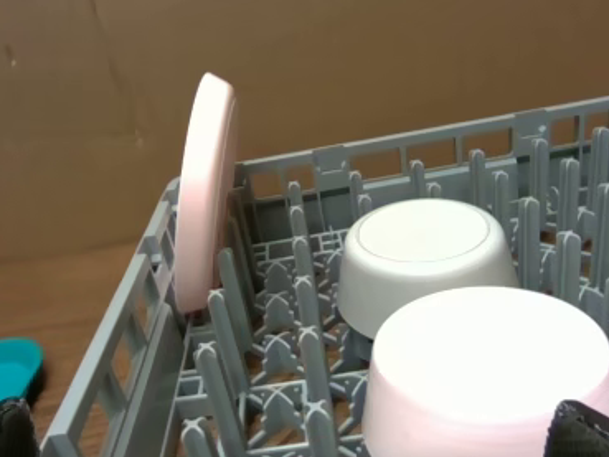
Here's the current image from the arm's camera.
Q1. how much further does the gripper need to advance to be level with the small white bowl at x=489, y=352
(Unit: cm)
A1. About 11.2 cm.

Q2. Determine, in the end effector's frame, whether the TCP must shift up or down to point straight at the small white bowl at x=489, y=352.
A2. To aim directly at the small white bowl at x=489, y=352, the end effector must shift, in its own frame, down.

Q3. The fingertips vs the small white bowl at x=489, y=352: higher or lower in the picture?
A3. In the picture, the fingertips appear lower than the small white bowl at x=489, y=352.

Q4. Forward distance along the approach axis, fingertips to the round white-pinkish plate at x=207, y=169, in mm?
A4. 247 mm more.

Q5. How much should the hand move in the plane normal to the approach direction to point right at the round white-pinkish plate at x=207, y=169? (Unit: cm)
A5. You'd move 5.3 cm to the left and 3.2 cm down.

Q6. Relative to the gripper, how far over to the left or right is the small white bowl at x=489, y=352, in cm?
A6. 8.3 cm to the right, more or less.

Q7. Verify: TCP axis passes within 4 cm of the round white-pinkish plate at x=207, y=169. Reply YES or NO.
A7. NO

